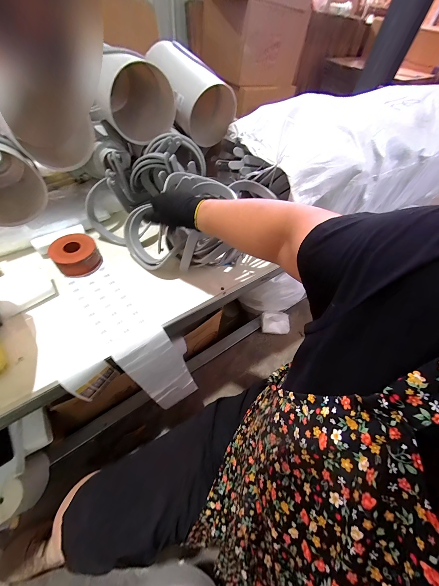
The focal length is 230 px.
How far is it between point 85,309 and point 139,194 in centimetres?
36.4

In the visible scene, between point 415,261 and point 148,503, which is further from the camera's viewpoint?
point 148,503

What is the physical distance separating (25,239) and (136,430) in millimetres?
663

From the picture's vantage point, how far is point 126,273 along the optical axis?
564 mm

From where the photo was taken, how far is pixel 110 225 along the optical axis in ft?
2.174

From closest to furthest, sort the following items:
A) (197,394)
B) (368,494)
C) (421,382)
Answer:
1. (421,382)
2. (368,494)
3. (197,394)

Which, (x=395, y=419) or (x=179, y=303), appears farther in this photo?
(x=179, y=303)

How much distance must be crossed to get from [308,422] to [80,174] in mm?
843

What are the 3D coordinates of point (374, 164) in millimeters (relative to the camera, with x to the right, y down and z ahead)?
(376, -311, 559)

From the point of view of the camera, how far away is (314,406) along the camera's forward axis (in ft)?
0.657

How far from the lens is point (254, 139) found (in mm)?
600

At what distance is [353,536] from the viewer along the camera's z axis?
15.9cm

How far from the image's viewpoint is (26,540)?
58.2cm

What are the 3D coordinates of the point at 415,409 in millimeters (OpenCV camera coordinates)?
(119, 71, 140)

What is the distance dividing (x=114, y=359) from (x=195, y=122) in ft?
2.565

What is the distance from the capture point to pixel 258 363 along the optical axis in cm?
93.2

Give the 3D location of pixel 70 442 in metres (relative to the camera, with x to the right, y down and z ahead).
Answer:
(-0.462, 0.464, 0.717)

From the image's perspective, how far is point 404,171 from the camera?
1.965 ft

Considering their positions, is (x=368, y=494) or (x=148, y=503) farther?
(x=148, y=503)

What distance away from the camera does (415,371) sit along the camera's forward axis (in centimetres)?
13.6

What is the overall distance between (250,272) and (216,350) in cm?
44.4

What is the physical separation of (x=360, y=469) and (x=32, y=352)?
0.529 m

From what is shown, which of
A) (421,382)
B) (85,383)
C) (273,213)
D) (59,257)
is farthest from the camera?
(59,257)
